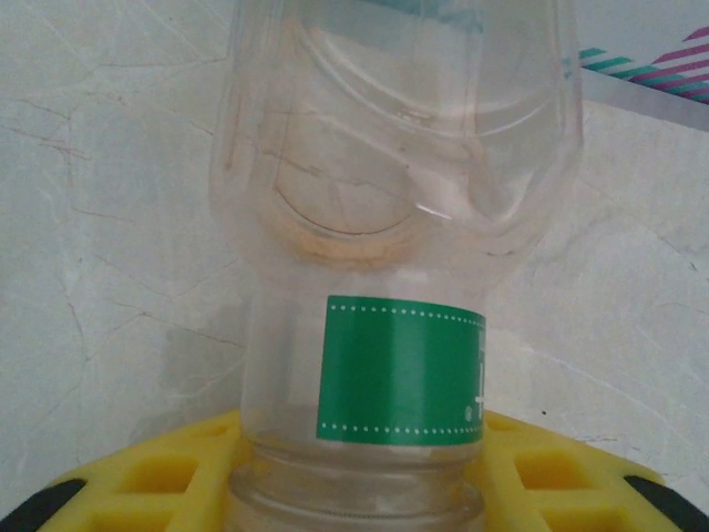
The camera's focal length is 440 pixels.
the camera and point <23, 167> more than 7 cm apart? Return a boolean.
true
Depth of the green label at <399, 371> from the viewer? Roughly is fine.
6 cm
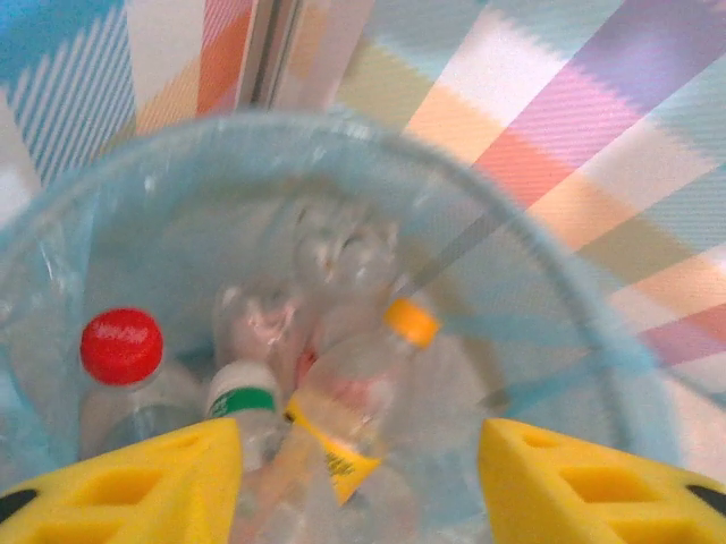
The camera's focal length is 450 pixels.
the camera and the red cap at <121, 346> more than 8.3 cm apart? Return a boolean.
true
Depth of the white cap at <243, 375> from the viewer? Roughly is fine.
24 cm
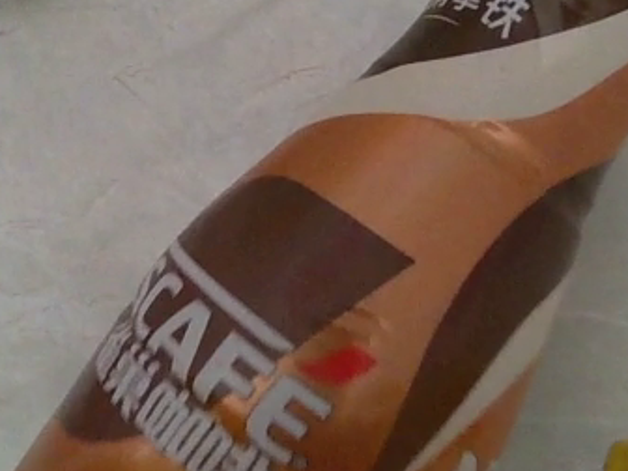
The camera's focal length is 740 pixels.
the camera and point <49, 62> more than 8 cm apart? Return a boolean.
true
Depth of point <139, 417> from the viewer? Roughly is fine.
9 cm
